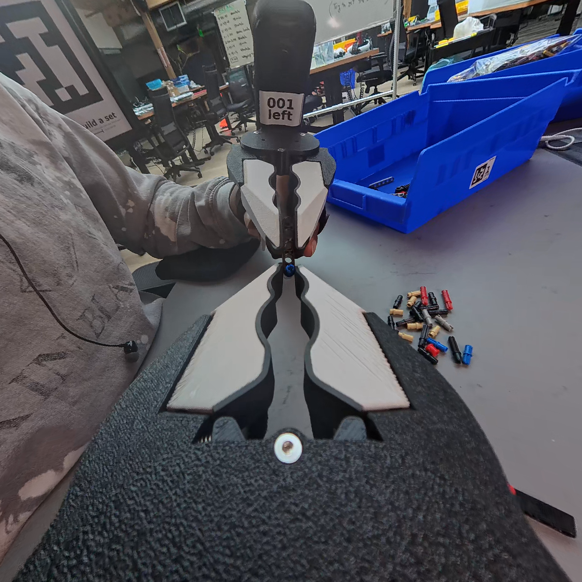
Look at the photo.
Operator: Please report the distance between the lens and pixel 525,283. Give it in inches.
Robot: Maybe 8.9 in.
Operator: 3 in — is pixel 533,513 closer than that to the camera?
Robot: No.
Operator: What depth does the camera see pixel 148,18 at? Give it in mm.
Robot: 4832 mm or so.
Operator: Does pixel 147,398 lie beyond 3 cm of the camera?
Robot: Yes.
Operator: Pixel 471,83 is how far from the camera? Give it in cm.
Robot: 39.4 cm, roughly.
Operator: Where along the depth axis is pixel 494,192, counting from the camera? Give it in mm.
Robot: 338 mm.
